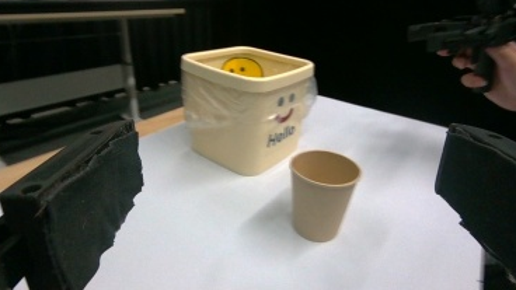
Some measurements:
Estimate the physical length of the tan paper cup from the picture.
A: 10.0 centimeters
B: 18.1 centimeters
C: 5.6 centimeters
A: 10.0 centimeters
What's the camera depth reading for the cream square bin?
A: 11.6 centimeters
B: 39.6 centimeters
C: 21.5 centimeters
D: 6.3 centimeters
B: 39.6 centimeters
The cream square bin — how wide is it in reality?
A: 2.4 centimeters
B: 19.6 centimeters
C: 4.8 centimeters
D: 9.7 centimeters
B: 19.6 centimeters
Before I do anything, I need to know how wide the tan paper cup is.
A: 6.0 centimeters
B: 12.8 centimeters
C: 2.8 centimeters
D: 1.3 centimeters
A: 6.0 centimeters
